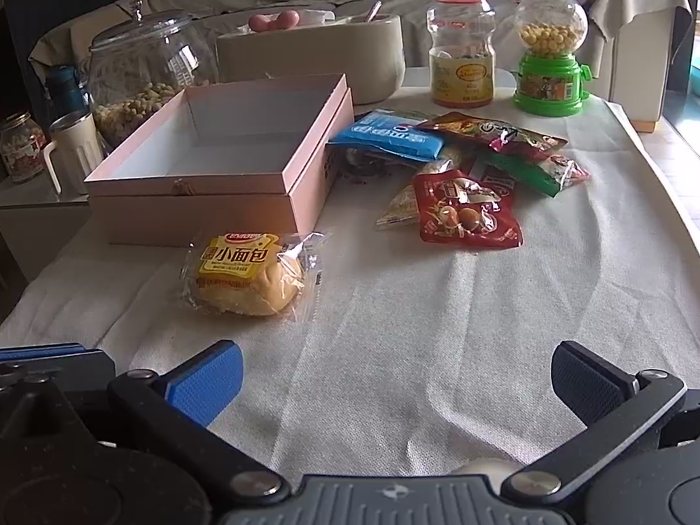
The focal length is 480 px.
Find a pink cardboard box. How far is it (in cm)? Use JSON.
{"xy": [231, 156], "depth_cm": 48.9}
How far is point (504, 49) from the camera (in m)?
1.494
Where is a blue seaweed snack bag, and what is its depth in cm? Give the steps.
Position in the image: (387, 133)
Edge pixels: (352, 124), (443, 142)
Apparent span = √((443 - 352)² + (142 - 124)²) = 93 px
True span ≈ 8.4 cm
Depth = focal length × true span / apparent span = 480 × 8.4 / 93 = 43.4 cm
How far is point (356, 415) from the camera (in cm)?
23.4
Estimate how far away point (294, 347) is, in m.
0.275
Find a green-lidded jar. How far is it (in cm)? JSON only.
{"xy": [550, 21], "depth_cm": 47.6}
